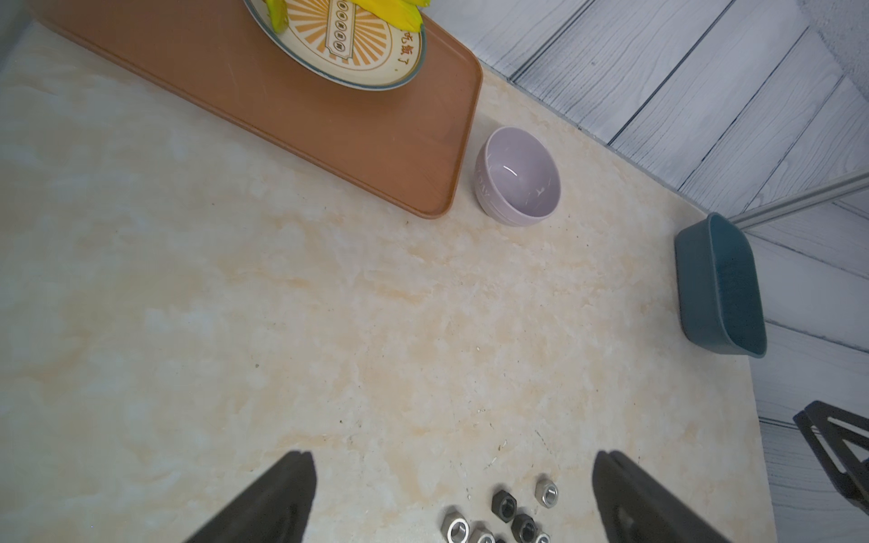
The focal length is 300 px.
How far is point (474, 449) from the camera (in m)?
0.328
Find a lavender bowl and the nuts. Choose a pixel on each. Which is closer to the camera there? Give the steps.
Lavender bowl: pixel (519, 181), depth: about 40.3 cm
Nuts: pixel (503, 502), depth: about 32.5 cm
Compare the depths: 32.5 < 40.3
Closer to the camera: nuts
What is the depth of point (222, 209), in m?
0.268
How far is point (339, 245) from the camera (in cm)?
30.8
